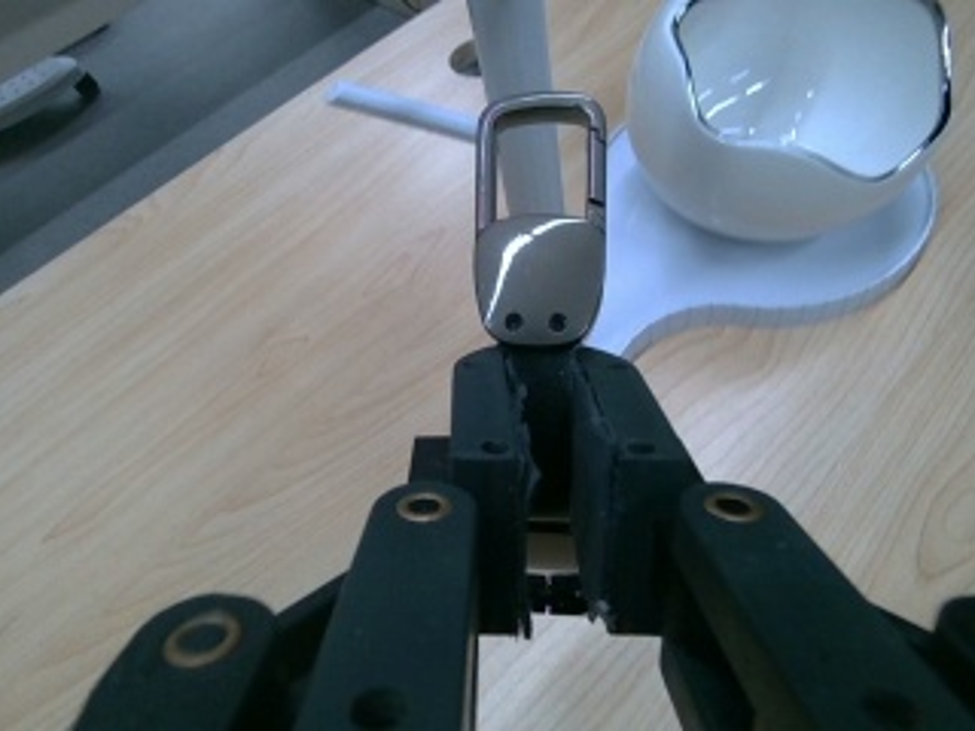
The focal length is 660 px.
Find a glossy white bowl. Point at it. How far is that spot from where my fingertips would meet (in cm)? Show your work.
Where the fingertips would meet: at (528, 409), depth ≈ 11.4 cm
Glossy white bowl: at (805, 114), depth ≈ 33.2 cm
Ahead = object depth - fingertip depth = 33.2 - 11.4 = 21.8 cm
Right of the fingertips ≈ 15.8 cm
Down from the fingertips ≈ -13.5 cm
Total distance = √(ahead² + right² + down²) = √(21.8² + 15.8² + (-13.5)²) = 30.1 cm
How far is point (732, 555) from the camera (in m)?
0.064
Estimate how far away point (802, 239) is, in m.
0.288
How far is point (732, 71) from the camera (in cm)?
32.8
